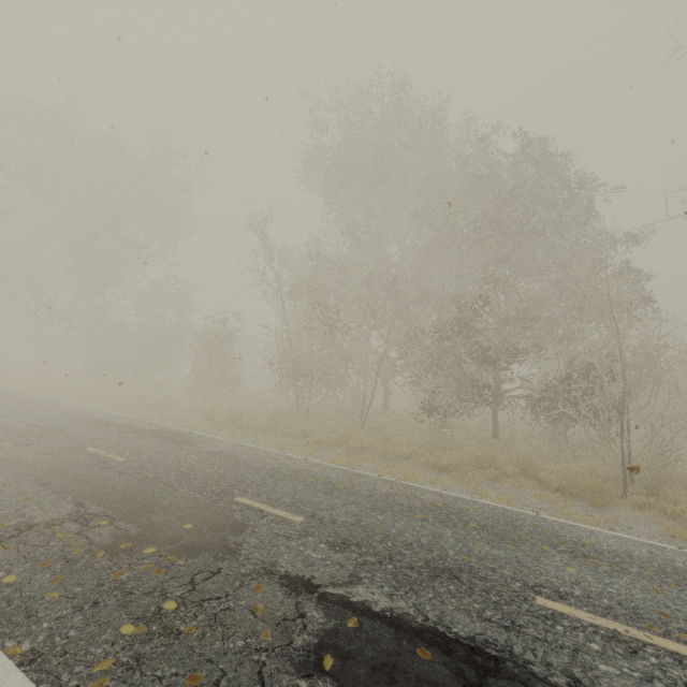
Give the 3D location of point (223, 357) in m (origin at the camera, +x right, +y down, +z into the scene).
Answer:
(-7.85, 0.95, 22.52)

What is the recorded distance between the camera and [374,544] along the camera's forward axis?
17.3 feet

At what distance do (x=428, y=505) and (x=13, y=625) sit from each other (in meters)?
6.29

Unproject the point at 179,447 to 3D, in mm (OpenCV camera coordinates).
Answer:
(-4624, 2926, 9703)

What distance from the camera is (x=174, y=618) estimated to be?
3.55 metres

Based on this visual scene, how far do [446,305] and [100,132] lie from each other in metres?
26.1

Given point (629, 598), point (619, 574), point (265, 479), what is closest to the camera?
point (629, 598)

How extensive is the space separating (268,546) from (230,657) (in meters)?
1.80

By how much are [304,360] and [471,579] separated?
43.8 ft

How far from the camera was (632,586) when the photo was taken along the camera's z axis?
4809mm

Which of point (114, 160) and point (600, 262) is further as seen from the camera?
point (114, 160)

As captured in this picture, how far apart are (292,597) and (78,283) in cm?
2416

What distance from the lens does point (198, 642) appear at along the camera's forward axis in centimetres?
329

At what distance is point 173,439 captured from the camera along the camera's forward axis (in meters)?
10.5

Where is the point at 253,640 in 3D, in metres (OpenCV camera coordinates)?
(-0.88, 2.90, 3.36)

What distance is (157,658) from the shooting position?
3100mm

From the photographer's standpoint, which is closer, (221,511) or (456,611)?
(456,611)

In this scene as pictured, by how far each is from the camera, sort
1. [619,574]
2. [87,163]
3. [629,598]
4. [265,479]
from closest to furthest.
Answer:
[629,598] → [619,574] → [265,479] → [87,163]

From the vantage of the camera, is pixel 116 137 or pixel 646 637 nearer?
pixel 646 637

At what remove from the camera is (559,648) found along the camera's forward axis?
3.54 m

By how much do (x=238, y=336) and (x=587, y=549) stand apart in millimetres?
21486

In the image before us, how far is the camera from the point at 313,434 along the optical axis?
12.9 metres

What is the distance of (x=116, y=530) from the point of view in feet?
16.6
